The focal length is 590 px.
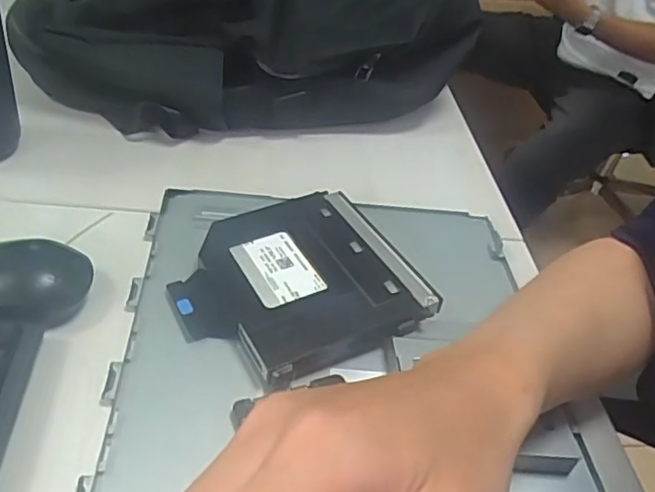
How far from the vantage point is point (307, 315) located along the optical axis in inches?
14.75

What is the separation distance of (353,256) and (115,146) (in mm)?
247

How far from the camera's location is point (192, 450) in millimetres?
321

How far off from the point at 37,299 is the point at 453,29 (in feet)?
1.495

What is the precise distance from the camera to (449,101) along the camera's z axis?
0.618 metres

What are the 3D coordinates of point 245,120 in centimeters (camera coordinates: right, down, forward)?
(-7.8, -11.8, 54.6)

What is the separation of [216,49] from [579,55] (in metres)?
1.136

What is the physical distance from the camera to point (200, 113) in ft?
1.743

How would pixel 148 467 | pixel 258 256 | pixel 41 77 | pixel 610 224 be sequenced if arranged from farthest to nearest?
pixel 610 224
pixel 41 77
pixel 258 256
pixel 148 467

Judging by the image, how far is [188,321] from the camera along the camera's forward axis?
373 millimetres

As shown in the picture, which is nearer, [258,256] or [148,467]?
[148,467]

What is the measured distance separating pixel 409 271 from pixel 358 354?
0.223 ft

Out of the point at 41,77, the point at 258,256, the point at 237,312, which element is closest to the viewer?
the point at 237,312

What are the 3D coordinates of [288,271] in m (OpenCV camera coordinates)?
(-0.027, 0.017, 0.400)

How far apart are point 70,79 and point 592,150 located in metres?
1.160

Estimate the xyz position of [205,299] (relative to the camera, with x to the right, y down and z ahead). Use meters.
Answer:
(-0.079, 0.035, 0.382)

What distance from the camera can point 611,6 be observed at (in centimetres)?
145.3

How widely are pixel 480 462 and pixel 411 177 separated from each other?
0.433 metres

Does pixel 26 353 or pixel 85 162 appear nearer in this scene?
pixel 26 353

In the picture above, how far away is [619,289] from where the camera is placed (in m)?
0.347

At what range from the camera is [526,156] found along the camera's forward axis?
49.59 inches

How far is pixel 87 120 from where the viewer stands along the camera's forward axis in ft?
1.734

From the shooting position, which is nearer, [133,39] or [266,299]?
[266,299]
